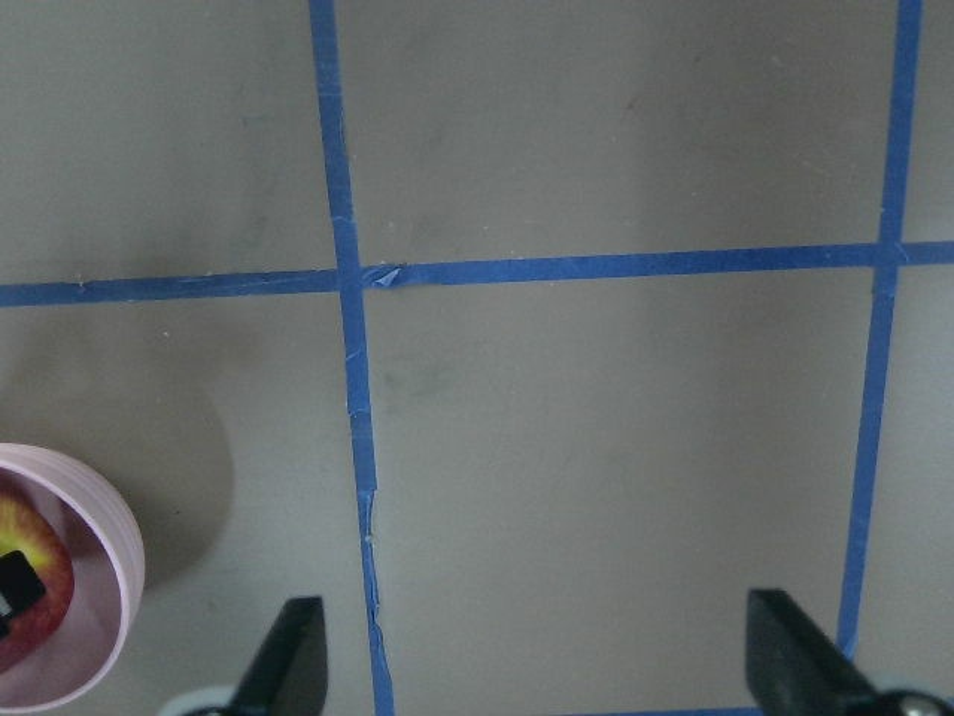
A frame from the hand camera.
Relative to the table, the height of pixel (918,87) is zero centimetres.
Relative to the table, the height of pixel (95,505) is five centimetres.
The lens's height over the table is thirty centimetres.
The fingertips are sixteen centimetres off the table.
